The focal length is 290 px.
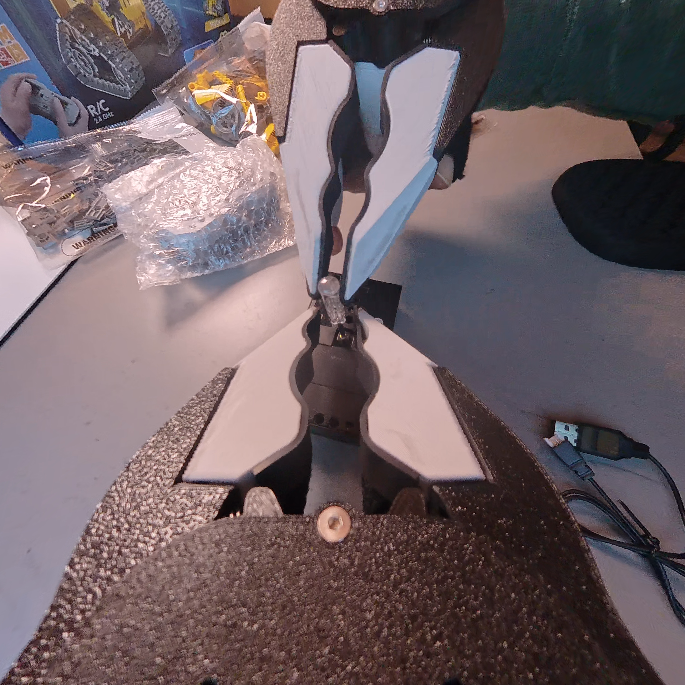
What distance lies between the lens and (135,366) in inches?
7.49

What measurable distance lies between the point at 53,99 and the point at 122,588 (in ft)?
1.515

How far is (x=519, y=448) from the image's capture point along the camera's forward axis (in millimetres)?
70

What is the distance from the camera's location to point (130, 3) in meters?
0.305

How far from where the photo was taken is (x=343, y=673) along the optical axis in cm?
3.7

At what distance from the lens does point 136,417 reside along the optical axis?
17.4 cm

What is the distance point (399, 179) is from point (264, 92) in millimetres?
300

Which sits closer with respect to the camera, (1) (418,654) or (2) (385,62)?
(1) (418,654)

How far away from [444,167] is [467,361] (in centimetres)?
11.8

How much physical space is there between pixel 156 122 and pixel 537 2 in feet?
1.150

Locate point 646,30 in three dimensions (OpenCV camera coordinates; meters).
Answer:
(0.164, -0.168, 0.155)

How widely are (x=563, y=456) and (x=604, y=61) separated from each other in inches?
8.96

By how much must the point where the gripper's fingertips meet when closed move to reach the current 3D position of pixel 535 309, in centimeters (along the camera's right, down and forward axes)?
(14.3, -1.0, 6.0)

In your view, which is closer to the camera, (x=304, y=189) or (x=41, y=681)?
(x=41, y=681)

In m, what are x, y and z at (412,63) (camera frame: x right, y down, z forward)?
(0.027, -0.107, 0.110)

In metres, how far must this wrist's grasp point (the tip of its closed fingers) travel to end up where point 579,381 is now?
0.161

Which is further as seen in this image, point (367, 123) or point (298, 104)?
point (367, 123)

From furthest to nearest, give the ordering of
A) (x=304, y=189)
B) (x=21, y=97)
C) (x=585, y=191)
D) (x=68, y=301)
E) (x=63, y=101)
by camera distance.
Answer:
1. (x=63, y=101)
2. (x=21, y=97)
3. (x=585, y=191)
4. (x=68, y=301)
5. (x=304, y=189)

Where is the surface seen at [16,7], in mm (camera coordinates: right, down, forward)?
(-282, -290, 249)

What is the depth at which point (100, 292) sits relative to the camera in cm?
22.0

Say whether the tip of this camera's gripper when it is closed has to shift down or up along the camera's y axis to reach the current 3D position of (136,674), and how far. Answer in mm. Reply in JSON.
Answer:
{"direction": "down", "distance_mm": 57}

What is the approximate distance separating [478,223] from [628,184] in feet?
0.428

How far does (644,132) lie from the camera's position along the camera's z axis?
333 mm

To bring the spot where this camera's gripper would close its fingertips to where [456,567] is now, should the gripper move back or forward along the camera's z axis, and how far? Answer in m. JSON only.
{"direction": "back", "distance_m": 0.106}

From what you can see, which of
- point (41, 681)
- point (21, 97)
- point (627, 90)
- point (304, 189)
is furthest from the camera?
point (21, 97)

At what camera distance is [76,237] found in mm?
237

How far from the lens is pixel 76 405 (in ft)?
0.581
